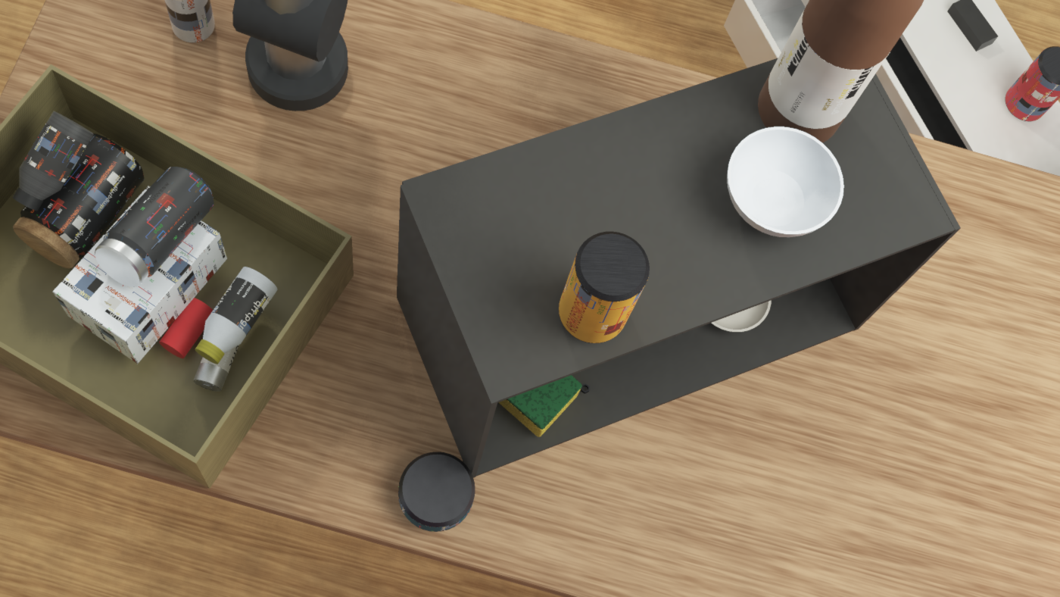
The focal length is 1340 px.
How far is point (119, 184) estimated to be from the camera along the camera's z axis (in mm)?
1539

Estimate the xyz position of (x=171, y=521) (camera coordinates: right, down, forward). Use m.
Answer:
(-0.632, 0.393, 2.369)

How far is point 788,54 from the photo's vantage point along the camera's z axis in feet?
4.20

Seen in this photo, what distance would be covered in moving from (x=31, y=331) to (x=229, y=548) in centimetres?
92.0

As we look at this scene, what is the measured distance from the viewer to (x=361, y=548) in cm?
238.7

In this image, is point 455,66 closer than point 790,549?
No

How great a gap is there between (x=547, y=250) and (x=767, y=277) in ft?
0.71

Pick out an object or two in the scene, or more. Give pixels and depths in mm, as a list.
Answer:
- bowl [784,182]: 1352 mm
- jar [154,226]: 1436 mm

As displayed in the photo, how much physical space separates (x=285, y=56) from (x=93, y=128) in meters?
0.25

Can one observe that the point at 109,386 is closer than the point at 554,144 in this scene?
No

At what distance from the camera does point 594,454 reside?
1.56 meters

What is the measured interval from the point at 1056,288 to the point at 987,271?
3.55 inches

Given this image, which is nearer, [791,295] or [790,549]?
[790,549]

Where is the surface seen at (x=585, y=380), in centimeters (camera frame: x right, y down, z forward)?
(6.5, 9.7, 158.2)

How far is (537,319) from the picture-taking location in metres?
1.28

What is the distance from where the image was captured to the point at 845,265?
1.33m

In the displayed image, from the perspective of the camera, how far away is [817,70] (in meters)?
1.25

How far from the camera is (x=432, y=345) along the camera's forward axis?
1.46 m
